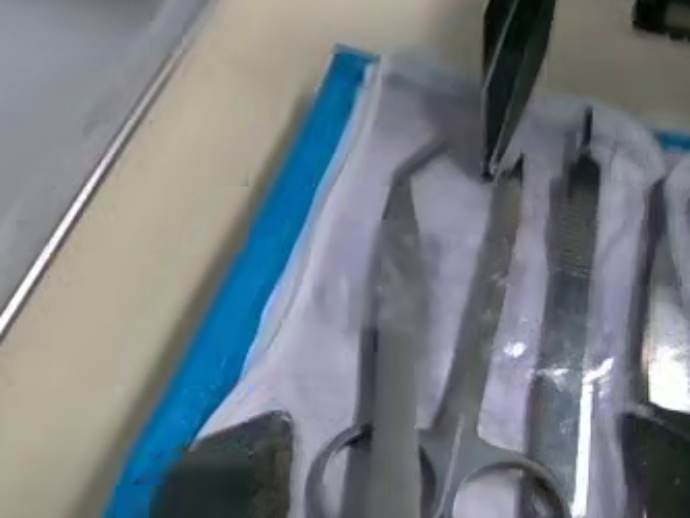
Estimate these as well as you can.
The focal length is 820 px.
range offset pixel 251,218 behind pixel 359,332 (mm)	30
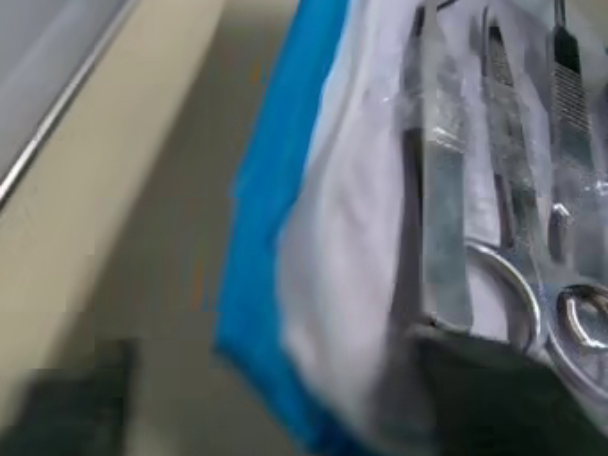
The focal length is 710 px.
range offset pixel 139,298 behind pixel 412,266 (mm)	21
